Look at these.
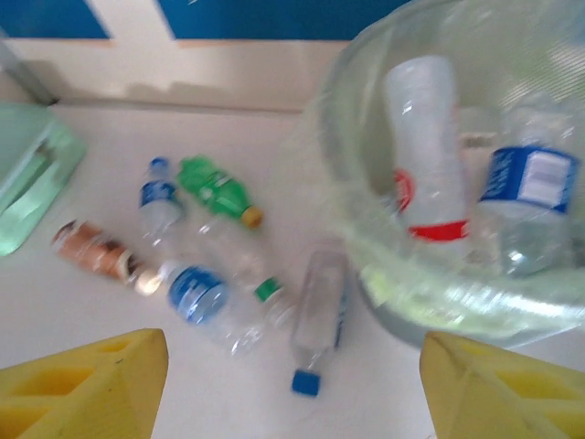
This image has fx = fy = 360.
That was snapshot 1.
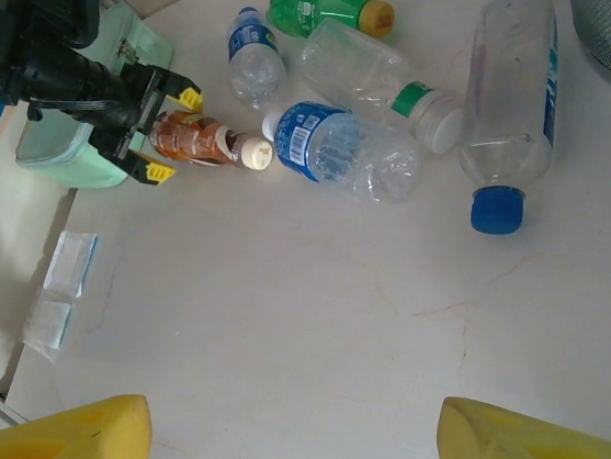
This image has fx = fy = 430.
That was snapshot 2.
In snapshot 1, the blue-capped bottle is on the right.
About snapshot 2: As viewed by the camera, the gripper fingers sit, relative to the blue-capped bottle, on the left.
